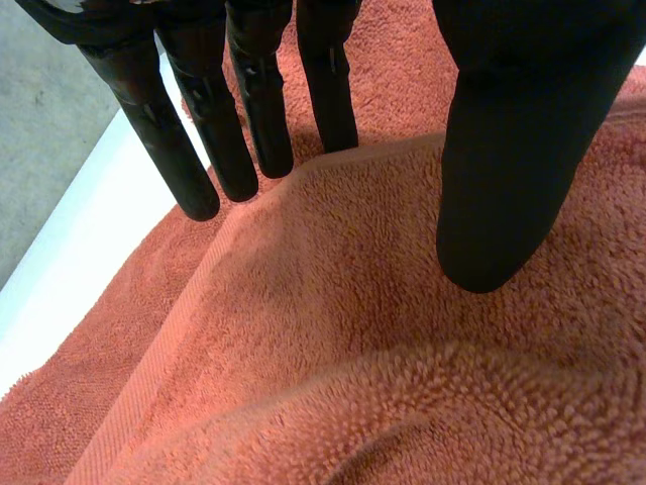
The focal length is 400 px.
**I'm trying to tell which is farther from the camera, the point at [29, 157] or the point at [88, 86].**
the point at [88, 86]

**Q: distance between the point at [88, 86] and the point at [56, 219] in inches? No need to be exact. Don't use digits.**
twelve inches

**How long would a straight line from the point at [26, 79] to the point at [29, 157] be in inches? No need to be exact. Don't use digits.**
five inches

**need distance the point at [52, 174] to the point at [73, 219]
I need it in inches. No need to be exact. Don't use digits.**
six inches

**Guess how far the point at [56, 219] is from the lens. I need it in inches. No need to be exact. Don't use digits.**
twenty-four inches

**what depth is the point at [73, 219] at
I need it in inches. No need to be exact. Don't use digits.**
twenty-three inches

